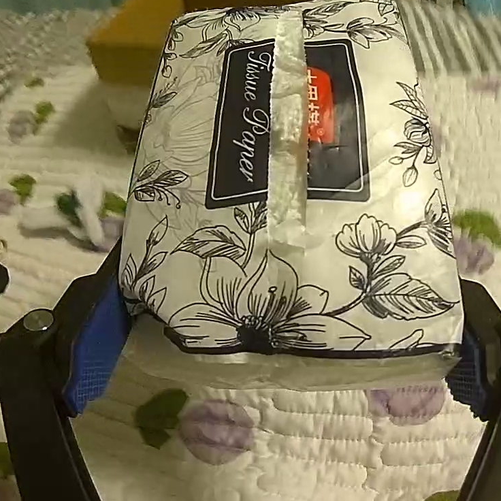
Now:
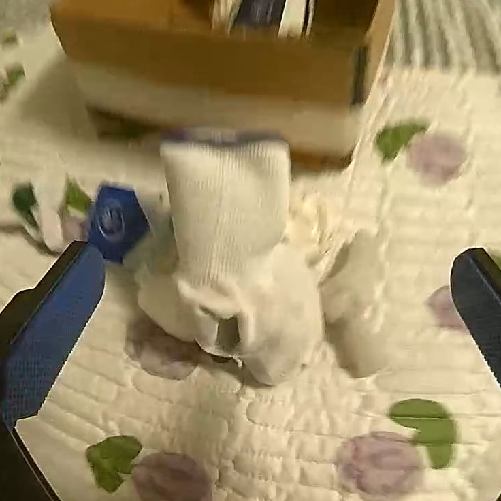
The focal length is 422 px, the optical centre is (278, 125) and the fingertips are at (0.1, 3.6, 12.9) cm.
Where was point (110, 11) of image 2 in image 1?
[142, 38]
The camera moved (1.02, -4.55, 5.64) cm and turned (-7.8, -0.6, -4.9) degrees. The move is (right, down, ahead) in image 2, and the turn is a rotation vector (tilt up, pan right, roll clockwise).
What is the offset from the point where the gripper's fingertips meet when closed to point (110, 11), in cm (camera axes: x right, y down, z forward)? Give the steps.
Same point in image 1: (142, 38)
Lens distortion: too large to triangulate
Depth ≈ 31.6 cm
Right of the camera ≈ -13.7 cm
Down from the camera ≈ -9.3 cm
Offset = (right, down, depth) − fingertips = (-13.7, -9.3, 31.6) − (0.1, 3.6, 12.9) = (-13.8, -12.9, 18.7) cm
Between the fingers? no
